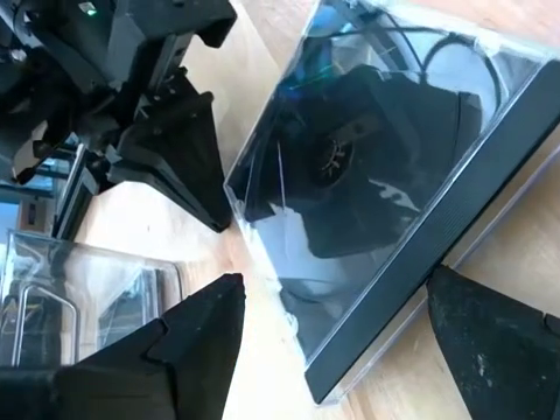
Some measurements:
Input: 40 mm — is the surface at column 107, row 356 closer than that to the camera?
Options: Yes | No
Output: No
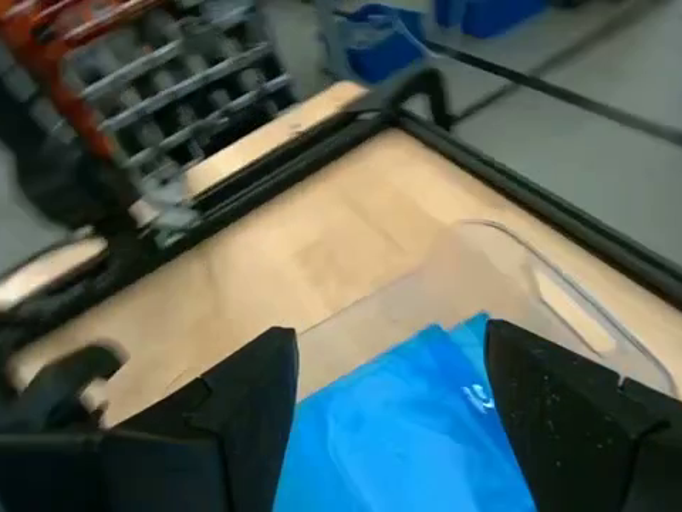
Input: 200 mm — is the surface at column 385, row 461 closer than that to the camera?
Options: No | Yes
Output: No
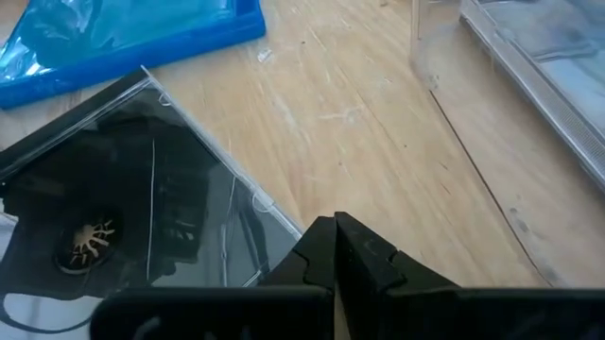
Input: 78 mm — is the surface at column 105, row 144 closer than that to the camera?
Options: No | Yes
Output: No
